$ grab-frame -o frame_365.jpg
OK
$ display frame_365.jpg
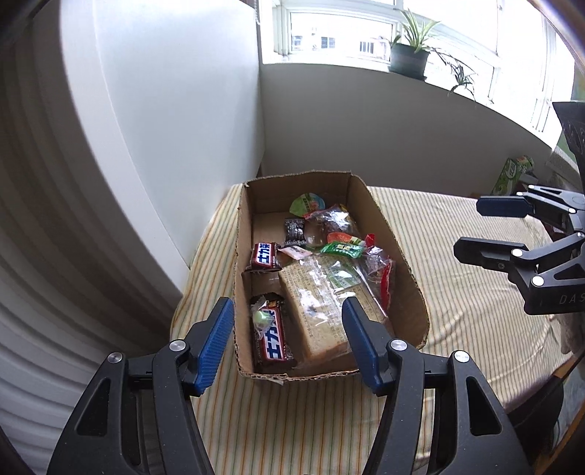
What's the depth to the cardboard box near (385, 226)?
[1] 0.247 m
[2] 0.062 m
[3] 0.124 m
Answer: [1] 0.247 m
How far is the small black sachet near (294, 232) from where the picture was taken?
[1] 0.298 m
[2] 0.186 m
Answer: [1] 0.298 m
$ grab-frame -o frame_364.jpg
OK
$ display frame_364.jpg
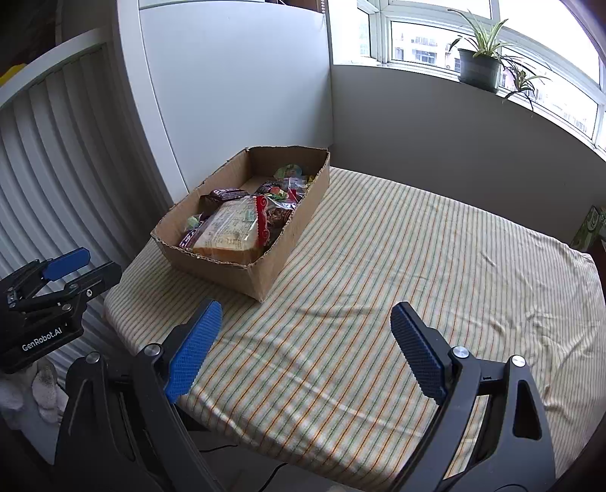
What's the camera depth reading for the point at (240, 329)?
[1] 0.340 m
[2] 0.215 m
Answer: [2] 0.215 m
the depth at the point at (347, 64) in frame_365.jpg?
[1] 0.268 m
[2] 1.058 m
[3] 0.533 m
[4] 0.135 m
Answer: [3] 0.533 m
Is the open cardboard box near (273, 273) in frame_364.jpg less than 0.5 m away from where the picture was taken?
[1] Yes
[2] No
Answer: [1] Yes
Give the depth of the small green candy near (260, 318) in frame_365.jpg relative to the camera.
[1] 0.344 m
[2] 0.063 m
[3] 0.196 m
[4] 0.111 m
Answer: [3] 0.196 m
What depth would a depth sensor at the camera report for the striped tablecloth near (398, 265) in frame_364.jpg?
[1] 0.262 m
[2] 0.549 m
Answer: [1] 0.262 m
